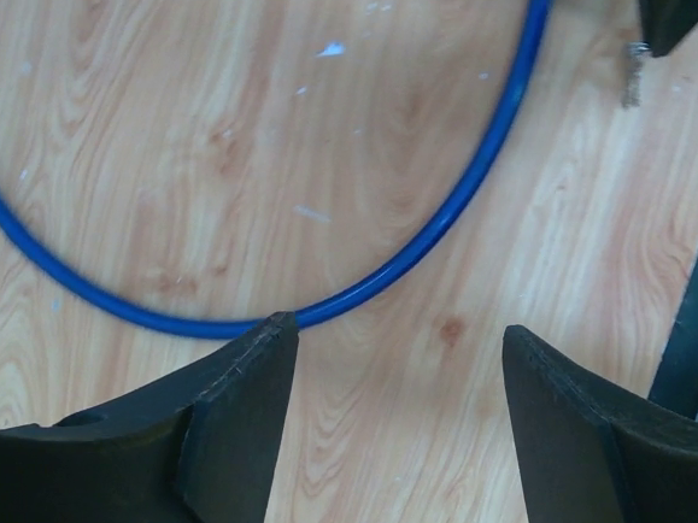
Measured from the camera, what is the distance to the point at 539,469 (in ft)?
0.34

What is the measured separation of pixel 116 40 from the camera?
0.33 m

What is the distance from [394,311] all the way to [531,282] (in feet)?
0.26

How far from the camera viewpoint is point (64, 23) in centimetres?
33.1

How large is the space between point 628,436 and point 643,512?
0.034ft

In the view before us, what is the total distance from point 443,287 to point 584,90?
0.433 ft

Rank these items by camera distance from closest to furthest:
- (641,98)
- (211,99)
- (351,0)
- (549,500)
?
1. (549,500)
2. (641,98)
3. (351,0)
4. (211,99)

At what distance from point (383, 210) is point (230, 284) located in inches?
4.03

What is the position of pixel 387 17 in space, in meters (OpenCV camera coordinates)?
(0.022, -0.136, 0.290)

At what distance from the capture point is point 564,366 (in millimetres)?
105

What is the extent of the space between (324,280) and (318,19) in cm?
14.8

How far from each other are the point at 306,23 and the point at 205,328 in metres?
0.18

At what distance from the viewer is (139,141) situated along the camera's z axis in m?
0.33

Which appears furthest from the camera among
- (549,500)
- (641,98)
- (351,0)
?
(351,0)

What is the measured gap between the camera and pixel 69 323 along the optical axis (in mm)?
344

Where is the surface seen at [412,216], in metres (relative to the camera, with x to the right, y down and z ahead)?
(0.037, -0.026, 0.294)

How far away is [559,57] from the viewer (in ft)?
0.89

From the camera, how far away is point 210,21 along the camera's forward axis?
312 mm

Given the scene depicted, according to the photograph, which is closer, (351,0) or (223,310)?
(351,0)

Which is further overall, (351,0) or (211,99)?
(211,99)

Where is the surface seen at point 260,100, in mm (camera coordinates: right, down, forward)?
(-50, -93, 309)

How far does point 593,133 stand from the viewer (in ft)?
0.89

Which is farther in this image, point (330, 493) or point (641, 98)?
point (330, 493)
